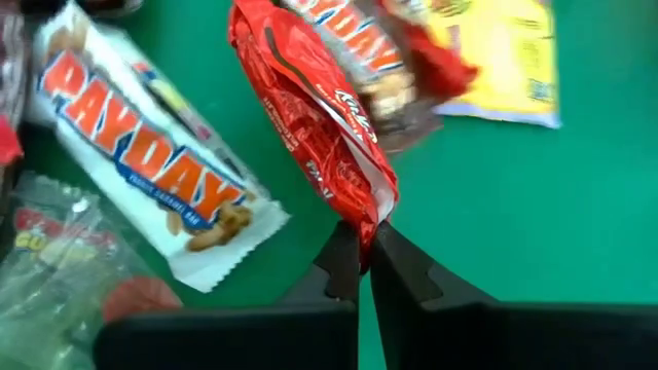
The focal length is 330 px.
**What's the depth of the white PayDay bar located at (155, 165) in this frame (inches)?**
I'd say 3.9 in.

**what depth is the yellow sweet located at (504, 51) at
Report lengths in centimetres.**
It's about 15.9 cm away.

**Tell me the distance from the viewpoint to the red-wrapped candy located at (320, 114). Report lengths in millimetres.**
Around 95 mm.

